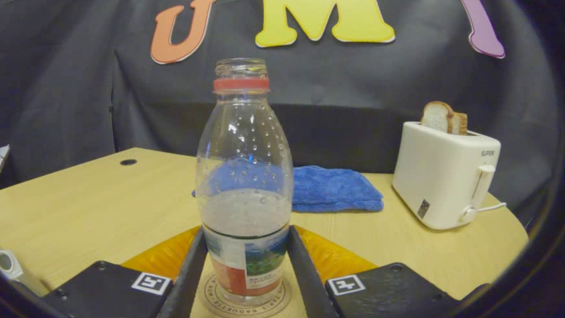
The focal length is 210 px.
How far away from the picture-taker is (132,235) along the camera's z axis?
0.22 m

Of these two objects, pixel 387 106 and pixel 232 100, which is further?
pixel 387 106

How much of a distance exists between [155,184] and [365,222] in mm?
437

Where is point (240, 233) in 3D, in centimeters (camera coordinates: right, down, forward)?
(-2.0, 4.3, 9.7)

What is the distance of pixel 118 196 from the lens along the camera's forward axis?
1.051ft

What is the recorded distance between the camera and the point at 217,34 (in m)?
0.50

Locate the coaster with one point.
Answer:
(245,314)

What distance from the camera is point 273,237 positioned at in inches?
4.14

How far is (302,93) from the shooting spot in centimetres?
46.8

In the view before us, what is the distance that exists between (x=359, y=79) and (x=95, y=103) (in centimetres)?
110.0

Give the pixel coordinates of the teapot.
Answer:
(8, 264)

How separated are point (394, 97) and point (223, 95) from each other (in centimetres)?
43.3

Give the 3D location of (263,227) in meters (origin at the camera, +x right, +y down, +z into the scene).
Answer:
(-0.008, 0.040, 0.100)

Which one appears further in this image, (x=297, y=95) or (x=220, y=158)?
(x=297, y=95)

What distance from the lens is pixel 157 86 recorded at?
2.011ft

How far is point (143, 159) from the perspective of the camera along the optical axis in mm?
569

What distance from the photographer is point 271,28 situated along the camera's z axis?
448 mm

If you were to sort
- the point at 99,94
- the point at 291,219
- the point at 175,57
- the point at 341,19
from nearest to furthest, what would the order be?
the point at 291,219, the point at 341,19, the point at 175,57, the point at 99,94

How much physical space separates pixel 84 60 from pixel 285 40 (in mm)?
978
